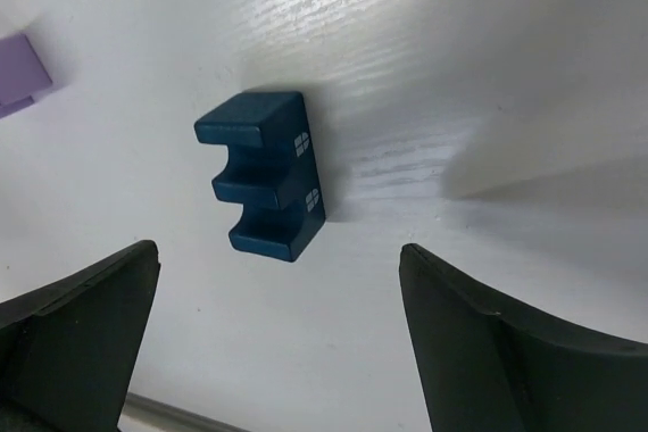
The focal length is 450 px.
Q1. Seen in the photo, is the purple block seen at [7, 64] positioned left or right of the dark blue block seen at [267, 175]?
A1. Left

Q2. If the dark blue block seen at [267, 175] is your reference, is the purple block seen at [7, 64] up or down in this image?
A2. Up

